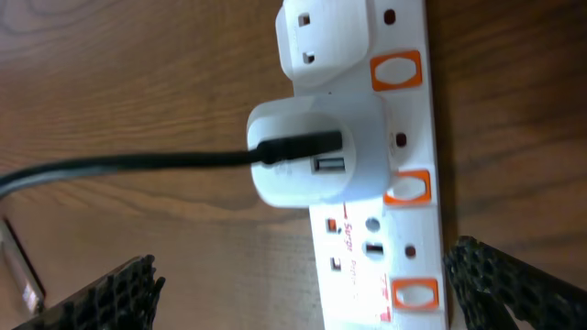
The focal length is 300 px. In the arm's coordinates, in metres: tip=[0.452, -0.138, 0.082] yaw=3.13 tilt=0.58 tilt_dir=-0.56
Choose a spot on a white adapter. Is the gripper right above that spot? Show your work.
White adapter: at (345, 175)
Spot straight below the gripper: (354, 216)
Offset right in the image ~ 0.007 m, after correcting for the viewing angle (in raw pixels, the point is left of the landing spot)
Offset up in the image ~ 0.027 m
Image right, in the arm's axes = (cos(yaw), sin(yaw)) = (cos(3.13), sin(3.13)) = (-1.000, 0.012)
Image up, in the arm's axes = (-sin(yaw), cos(yaw)) = (-0.012, -1.000)
Move = offset right * image right + offset up * image up = 0.007 * (-1.000, 0.012) + 0.027 * (-0.012, -1.000) = (-0.007, -0.027) m
Target = tip + move = (0.452, -0.138) + (-0.007, -0.027) = (0.445, -0.165) m
Distance to move = sqrt((-0.007)**2 + (-0.027)**2) = 0.028 m
Lined up (within 0.02 m)? 0.028 >= 0.02, so no
